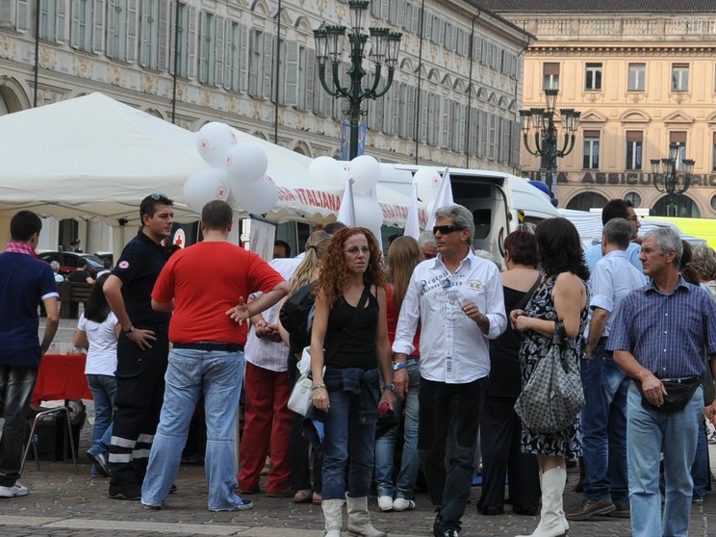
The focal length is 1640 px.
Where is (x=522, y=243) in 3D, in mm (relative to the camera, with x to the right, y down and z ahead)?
(1032, -154, 10288)

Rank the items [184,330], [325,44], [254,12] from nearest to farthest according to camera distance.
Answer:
[184,330], [325,44], [254,12]

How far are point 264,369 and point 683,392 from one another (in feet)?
12.4

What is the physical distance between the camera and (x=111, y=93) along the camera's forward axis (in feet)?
148

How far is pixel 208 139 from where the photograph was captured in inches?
515

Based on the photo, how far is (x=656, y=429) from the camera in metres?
8.70

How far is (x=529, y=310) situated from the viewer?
9.76 meters

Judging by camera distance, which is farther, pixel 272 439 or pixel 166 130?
pixel 166 130

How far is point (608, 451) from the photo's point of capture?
36.9ft

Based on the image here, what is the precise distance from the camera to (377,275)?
9412 millimetres

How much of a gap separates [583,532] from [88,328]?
427 cm

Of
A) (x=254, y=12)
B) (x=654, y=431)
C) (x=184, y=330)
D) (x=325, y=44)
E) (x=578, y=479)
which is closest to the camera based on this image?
(x=654, y=431)

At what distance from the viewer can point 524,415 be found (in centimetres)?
921

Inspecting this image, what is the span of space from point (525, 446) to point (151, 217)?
3451 mm

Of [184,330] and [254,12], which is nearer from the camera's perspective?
[184,330]

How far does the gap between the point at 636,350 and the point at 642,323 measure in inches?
6.0

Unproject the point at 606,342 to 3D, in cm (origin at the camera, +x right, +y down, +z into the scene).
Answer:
(144, 43, 946)

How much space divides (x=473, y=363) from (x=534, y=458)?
1793 millimetres

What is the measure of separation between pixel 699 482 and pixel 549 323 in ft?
9.49

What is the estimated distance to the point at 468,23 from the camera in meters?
77.8

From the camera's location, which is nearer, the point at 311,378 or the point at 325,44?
the point at 311,378

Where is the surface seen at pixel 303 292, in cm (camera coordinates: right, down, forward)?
(-36, 16, 1079)

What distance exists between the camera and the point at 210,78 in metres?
51.7
